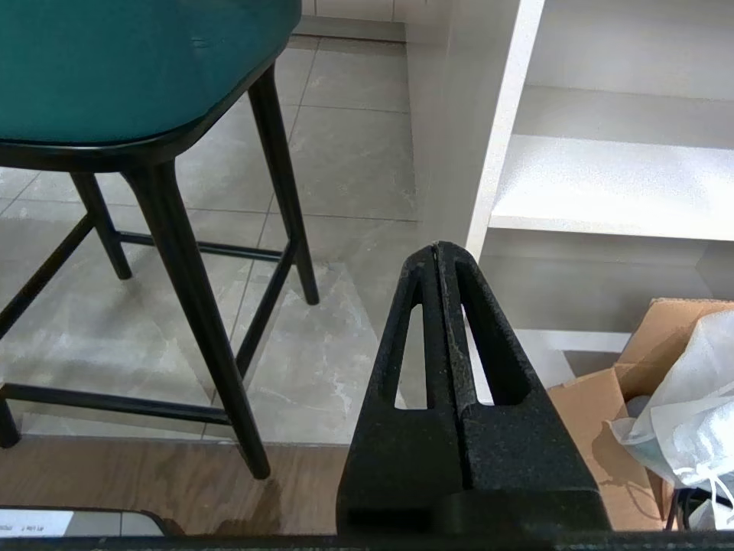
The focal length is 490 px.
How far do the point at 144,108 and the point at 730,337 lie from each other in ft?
1.989

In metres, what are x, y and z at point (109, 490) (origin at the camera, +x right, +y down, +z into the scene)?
(-0.380, 0.318, 0.749)

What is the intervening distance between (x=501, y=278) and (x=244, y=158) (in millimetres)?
854

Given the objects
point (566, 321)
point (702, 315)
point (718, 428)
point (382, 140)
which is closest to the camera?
point (718, 428)

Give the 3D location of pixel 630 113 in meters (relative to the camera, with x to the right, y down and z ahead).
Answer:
(0.374, -0.230, 0.673)

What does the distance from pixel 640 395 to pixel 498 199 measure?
0.400 metres

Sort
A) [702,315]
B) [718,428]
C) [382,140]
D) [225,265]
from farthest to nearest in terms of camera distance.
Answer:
[382,140] → [225,265] → [702,315] → [718,428]

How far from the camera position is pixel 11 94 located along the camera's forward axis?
13.96 inches

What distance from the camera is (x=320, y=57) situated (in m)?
1.973

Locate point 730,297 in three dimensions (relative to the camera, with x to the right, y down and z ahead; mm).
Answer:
(680, 41, 873)

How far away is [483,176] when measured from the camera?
1.488 ft

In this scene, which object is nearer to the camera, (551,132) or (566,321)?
(551,132)

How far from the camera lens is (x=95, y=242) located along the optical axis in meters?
1.143

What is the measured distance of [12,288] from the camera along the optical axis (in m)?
1.037

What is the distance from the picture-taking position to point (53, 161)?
15.95 inches

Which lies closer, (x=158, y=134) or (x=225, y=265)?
(x=158, y=134)

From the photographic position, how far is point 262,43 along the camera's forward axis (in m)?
0.506

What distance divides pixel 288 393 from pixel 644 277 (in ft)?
2.344

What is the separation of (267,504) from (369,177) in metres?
0.905

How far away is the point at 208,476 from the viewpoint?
2.507ft

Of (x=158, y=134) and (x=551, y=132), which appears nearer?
(x=158, y=134)

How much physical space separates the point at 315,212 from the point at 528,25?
93.9 cm

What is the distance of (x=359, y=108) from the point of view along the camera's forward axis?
1673 mm
